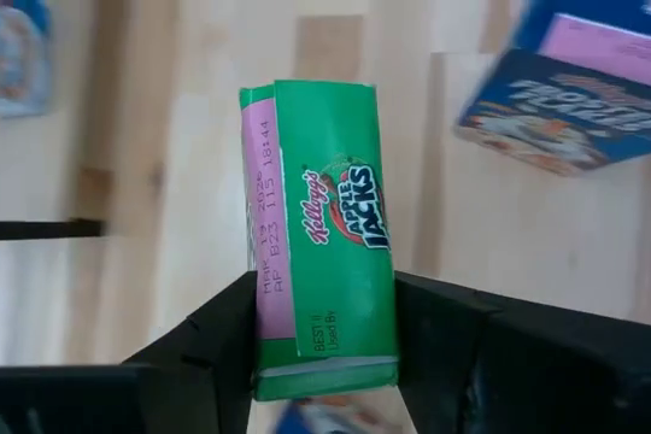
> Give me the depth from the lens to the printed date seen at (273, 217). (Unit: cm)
8.8 centimeters
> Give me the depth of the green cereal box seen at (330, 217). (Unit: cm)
8.7 centimeters
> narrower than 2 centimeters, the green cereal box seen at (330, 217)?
no
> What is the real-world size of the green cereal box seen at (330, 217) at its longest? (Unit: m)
0.072 meters
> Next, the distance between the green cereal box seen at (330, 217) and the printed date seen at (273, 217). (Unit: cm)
1.3 centimeters
